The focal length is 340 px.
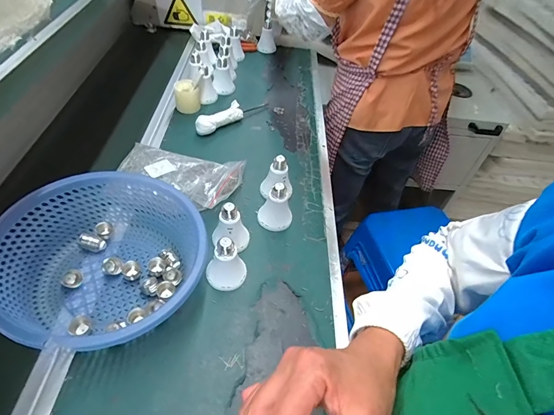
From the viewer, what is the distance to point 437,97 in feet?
2.82

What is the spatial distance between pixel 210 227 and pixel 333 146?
0.48 m

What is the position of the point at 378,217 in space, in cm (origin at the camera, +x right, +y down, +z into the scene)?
(30.4, 3.0, 103.4)

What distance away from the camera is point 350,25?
800 mm

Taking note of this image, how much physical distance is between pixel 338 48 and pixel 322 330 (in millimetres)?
660

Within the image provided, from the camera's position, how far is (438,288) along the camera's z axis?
324 millimetres

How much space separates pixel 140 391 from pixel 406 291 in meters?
0.36

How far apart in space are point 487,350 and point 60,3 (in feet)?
5.47

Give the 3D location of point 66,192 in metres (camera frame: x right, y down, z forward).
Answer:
(-0.326, -0.023, 0.529)

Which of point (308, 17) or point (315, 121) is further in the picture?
point (315, 121)

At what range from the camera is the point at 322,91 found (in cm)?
104.7

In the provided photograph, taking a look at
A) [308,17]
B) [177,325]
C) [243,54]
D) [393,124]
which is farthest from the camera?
[243,54]

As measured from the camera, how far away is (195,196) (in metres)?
0.65

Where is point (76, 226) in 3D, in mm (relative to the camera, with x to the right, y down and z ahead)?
(-327, 31, 559)

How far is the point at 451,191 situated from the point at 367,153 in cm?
62.5

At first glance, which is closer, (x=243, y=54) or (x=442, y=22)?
(x=442, y=22)

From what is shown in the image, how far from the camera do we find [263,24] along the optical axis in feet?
3.78

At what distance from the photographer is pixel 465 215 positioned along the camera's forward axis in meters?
1.46

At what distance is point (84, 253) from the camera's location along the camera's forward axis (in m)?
0.56

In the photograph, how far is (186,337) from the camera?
0.49 m

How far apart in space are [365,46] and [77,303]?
2.480ft

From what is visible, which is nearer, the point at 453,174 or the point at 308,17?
the point at 308,17

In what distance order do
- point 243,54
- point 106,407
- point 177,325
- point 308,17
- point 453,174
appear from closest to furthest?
point 106,407 → point 177,325 → point 308,17 → point 243,54 → point 453,174
